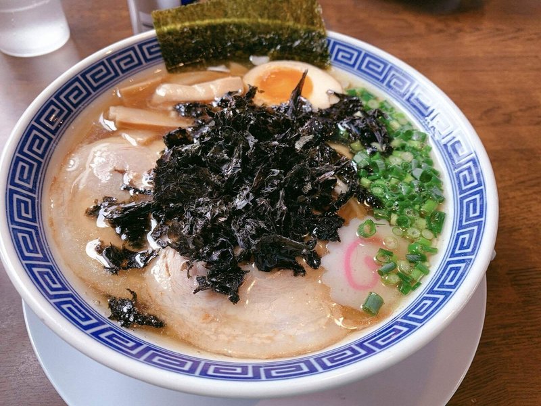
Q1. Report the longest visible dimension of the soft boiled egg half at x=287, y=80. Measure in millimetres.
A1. The span of the soft boiled egg half at x=287, y=80 along its longest direction is 52 millimetres.

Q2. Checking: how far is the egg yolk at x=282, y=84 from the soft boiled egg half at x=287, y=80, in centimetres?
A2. From the egg yolk at x=282, y=84 to the soft boiled egg half at x=287, y=80 it is 0.4 centimetres.

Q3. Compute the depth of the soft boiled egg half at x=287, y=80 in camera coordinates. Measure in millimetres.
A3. The soft boiled egg half at x=287, y=80 sits 325 millimetres from the camera.

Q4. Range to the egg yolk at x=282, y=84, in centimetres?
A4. From the viewpoint of this photo, the egg yolk at x=282, y=84 is 32.3 centimetres away.

